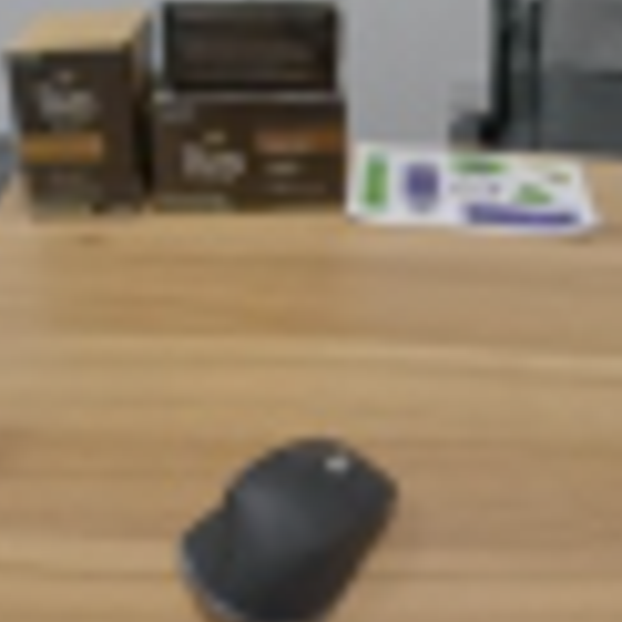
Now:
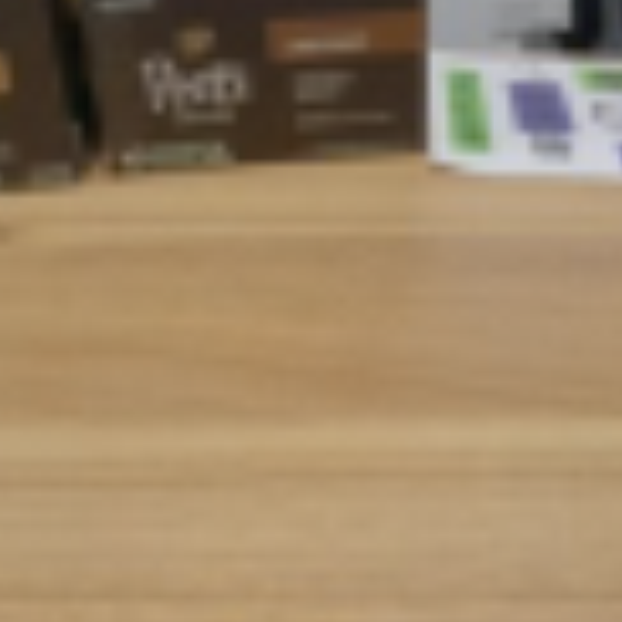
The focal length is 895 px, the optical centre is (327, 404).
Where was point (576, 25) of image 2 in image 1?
[493, 113]
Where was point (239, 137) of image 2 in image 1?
[235, 193]
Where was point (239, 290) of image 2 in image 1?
[232, 279]
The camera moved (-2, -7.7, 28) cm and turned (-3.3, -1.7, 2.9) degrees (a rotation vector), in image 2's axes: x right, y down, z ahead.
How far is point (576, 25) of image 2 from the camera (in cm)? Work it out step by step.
In image 1: (493, 113)
Lens distortion: too large to triangulate
Estimated depth ≈ 85.2 cm
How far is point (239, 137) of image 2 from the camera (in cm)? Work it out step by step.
In image 1: (235, 193)
Lens distortion: too large to triangulate
Estimated depth ≈ 39.2 cm
